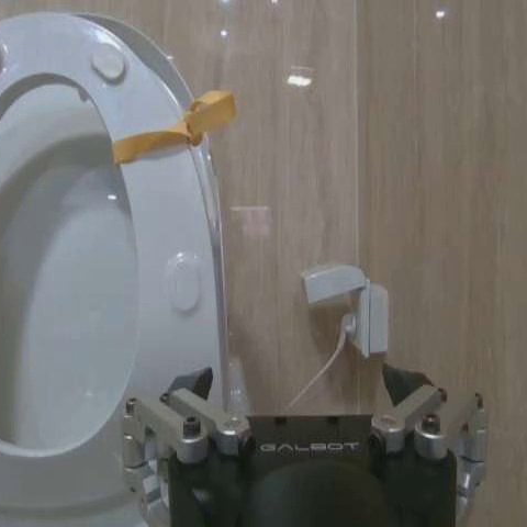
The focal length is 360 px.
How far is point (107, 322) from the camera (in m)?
0.449
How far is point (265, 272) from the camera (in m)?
0.757
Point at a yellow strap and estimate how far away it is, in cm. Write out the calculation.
Pixel: (212, 110)
Edge pixels: (118, 163), (234, 102)
Span in pixels = √((234 - 118)² + (163 - 102)²) = 131 px
Actual span ≈ 13.2 cm
Distance from the camera = focal length × actual span / span in pixels = 360 × 13.2 / 131 = 36.3 cm
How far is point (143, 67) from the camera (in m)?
0.404
